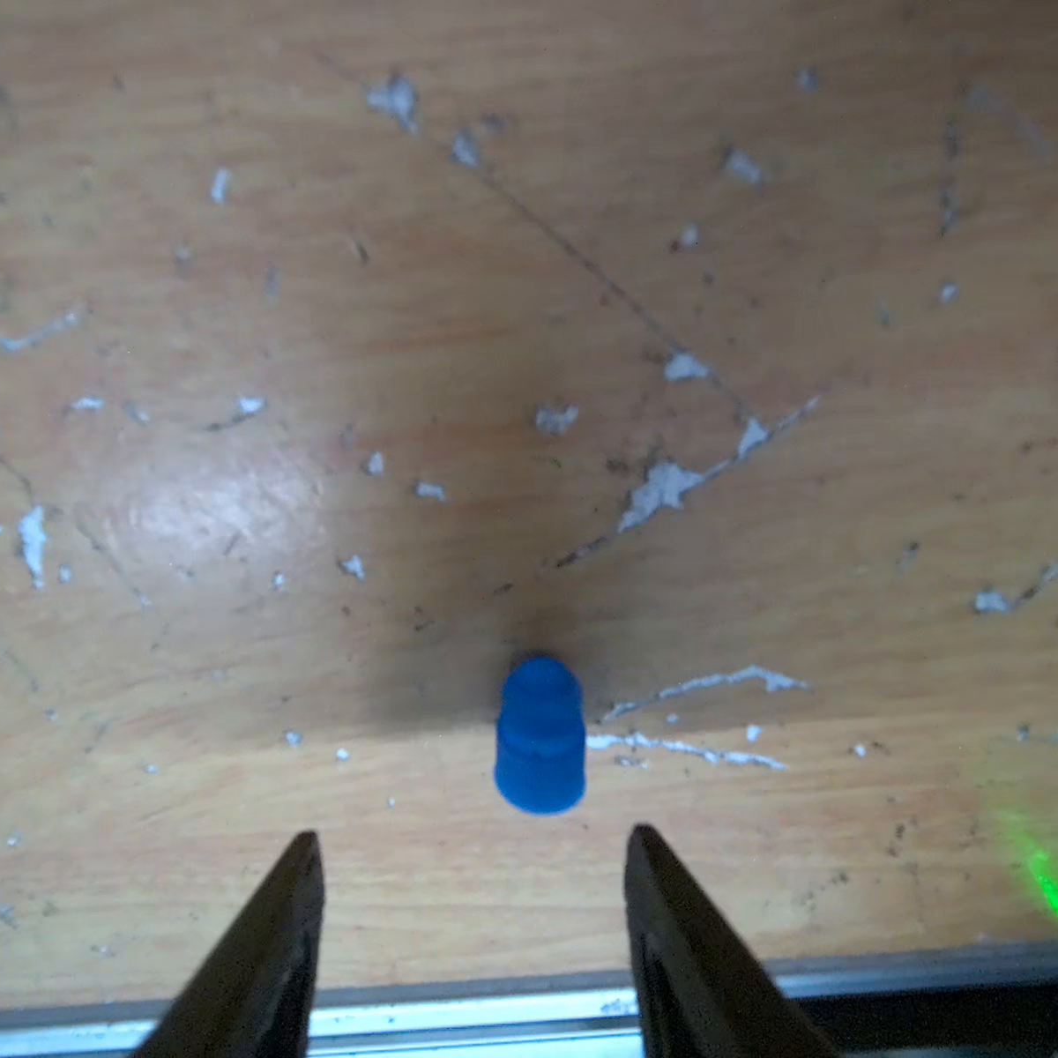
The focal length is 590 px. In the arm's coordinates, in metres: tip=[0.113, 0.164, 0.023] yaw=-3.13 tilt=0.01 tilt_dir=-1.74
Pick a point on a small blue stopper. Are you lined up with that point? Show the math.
Small blue stopper: at (542, 725)
Spot straight below the gripper: (465, 767)
Error right in the image ≈ 0.012 m
Error up in the image ≈ 0.020 m
Image right, in the arm's axes = (cos(yaw), sin(yaw)) = (cos(-3.13), sin(-3.13)) = (-1.000, -0.012)
Image up, in the arm's axes = (-sin(yaw), cos(yaw)) = (0.012, -1.000)
Move = error right × image right + error up × image up = 0.012 × (-1.000, -0.012) + 0.020 × (0.012, -1.000) = (-0.012, -0.020) m
Target = tip + move = (0.113, 0.164) + (-0.012, -0.020) = (0.101, 0.144) m
Length of the move = √((-0.012)² + (-0.020)²) = 0.023 m
Lined up (within 0.02 m)? 0.023 ≥ 0.02, so no
